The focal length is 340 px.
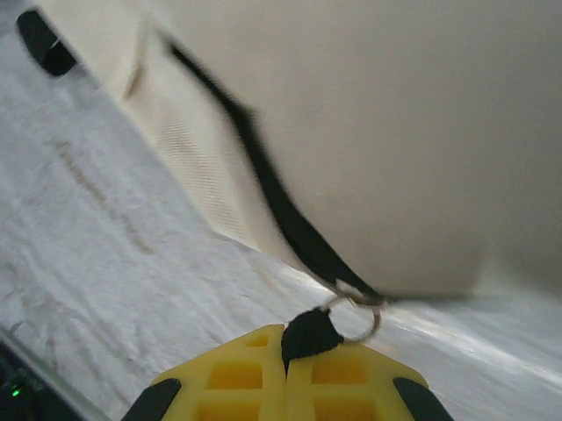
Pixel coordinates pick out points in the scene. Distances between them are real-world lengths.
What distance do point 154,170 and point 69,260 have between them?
0.435ft

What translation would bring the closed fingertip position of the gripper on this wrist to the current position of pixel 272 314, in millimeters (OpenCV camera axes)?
(-6, 16, 76)

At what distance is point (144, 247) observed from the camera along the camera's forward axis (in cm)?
21.4

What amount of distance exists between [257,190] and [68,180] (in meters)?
0.175

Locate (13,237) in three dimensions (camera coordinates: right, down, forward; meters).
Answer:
(-0.250, 0.025, 0.315)

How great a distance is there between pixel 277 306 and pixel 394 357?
0.057m

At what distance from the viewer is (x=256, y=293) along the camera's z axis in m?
0.173

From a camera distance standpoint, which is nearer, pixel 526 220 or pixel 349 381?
pixel 349 381

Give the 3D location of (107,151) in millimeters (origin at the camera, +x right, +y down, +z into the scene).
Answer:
(-111, -38, 217)

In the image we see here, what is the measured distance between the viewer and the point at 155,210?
0.665 feet

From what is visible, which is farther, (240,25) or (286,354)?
(240,25)

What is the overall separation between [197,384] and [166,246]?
0.498 feet

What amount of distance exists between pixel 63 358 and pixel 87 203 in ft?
0.538

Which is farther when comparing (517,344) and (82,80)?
(82,80)

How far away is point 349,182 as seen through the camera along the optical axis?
134 mm

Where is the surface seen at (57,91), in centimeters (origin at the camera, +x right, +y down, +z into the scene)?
(-15.6, -8.3, 23.6)

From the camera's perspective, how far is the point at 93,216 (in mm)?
239

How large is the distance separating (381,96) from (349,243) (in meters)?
0.057

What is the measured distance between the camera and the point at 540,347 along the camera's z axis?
0.113 m

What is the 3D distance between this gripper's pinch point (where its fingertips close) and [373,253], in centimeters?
5.6

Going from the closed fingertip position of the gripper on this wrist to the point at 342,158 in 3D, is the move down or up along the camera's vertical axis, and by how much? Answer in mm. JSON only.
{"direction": "up", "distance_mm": 56}

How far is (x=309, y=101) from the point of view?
0.135 meters

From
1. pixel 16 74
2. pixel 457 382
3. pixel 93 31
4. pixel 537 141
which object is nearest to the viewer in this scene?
pixel 537 141

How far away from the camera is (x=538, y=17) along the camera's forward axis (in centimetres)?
9.8

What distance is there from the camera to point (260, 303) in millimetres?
173

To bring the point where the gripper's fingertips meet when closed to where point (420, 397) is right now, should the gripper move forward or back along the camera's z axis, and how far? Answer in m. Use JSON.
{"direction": "back", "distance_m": 0.037}

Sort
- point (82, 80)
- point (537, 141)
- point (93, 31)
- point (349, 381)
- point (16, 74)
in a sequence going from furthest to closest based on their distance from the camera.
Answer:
point (16, 74) > point (82, 80) > point (93, 31) > point (537, 141) > point (349, 381)
